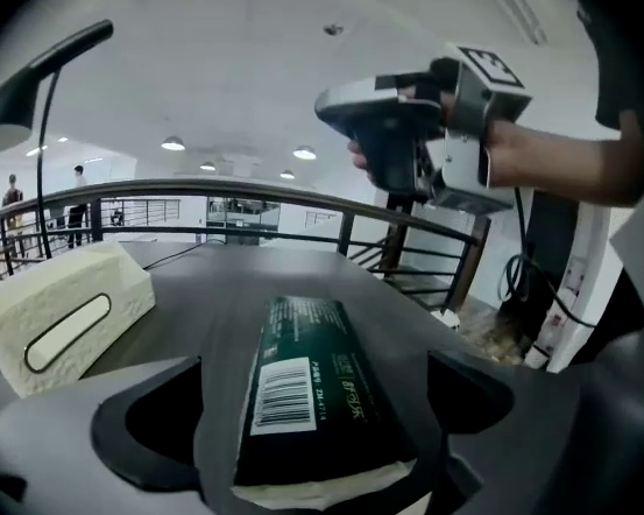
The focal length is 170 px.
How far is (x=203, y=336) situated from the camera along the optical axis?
0.642ft

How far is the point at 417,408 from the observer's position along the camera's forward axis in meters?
0.131

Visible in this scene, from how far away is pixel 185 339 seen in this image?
0.181 metres

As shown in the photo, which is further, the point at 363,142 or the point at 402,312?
the point at 402,312

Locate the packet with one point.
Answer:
(309, 381)

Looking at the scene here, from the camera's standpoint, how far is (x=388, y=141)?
0.485 feet

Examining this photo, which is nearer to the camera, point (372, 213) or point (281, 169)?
point (372, 213)

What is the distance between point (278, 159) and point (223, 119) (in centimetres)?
222.9

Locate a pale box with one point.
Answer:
[59,318]

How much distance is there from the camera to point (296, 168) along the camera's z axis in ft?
19.290

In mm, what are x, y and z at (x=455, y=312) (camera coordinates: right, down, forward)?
(1569, 622, 1694)

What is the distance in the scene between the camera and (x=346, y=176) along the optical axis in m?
5.137

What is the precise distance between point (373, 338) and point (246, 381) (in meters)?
0.188

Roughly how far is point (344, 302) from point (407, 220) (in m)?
0.971

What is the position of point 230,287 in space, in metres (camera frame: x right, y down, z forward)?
(-0.198, 0.062, 0.347)

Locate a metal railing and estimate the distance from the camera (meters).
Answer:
[302,200], 0.868 meters

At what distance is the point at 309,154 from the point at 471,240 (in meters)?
3.719

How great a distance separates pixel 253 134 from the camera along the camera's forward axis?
422.4cm

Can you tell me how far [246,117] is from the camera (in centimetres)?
353.8

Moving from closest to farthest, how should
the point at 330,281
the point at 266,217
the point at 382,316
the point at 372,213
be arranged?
the point at 382,316 → the point at 330,281 → the point at 372,213 → the point at 266,217
